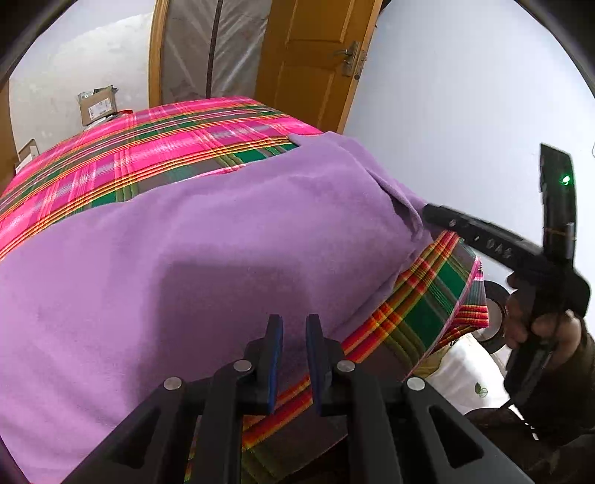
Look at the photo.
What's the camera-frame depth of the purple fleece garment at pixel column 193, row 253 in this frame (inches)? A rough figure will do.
5 inches.

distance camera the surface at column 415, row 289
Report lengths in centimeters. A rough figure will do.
17 centimeters.

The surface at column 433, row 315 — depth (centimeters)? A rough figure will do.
16 centimeters.

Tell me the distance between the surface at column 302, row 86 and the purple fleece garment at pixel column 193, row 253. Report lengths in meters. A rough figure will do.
1.39 meters.

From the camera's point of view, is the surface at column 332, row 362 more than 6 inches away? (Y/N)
N.

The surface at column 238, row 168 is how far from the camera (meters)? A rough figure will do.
0.23 meters.

